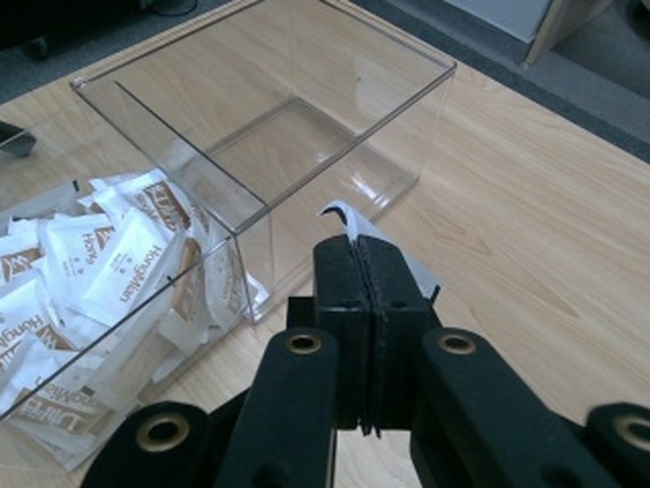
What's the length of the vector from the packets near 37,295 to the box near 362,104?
approx. 27.9 cm

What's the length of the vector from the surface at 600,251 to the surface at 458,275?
approx. 11.8 cm

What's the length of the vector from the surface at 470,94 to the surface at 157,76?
approx. 30.0 cm

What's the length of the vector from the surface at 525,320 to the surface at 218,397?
approx. 21.3 cm

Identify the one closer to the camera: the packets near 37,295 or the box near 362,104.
the packets

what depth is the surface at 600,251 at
approx. 34.6 cm

